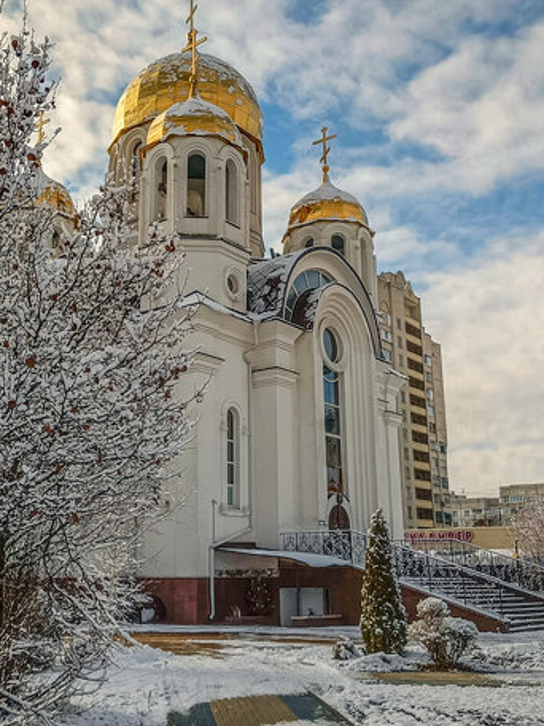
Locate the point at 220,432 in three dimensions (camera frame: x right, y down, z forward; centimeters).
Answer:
(-148, 195, 2282)

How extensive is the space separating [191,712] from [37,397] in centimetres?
576

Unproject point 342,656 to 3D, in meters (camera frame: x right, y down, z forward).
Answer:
(1.18, 4.96, 13.88)

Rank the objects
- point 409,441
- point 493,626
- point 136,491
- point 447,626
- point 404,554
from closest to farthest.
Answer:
point 136,491 < point 447,626 < point 493,626 < point 404,554 < point 409,441

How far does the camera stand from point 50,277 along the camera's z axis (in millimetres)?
5640

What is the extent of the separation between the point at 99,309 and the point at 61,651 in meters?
2.80

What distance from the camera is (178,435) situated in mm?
6835

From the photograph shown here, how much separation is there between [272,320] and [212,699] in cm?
1557

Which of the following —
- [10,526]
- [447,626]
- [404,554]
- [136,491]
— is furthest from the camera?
[404,554]

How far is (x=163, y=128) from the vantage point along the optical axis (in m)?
26.0

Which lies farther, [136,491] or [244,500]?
[244,500]

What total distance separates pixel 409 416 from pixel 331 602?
2300 inches

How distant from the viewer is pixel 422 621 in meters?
14.1

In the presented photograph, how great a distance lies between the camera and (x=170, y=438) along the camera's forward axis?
6563mm

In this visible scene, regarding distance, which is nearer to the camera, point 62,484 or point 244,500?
point 62,484

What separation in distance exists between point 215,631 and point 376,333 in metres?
13.1

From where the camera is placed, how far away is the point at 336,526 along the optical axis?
25717mm

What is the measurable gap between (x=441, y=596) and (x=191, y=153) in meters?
15.2

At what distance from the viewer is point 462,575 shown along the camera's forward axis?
22393 millimetres

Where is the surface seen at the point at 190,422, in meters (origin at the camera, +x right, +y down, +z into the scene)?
(-0.71, 0.51, 6.90)

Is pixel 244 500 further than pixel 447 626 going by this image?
Yes

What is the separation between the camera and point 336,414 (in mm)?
26973

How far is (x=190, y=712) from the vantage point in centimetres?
928
